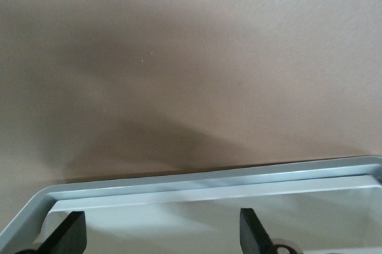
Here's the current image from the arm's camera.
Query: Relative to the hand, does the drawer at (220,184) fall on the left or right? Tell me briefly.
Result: Hmm, right.
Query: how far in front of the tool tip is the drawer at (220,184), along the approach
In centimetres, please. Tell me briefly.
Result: Around 3.3 centimetres forward.
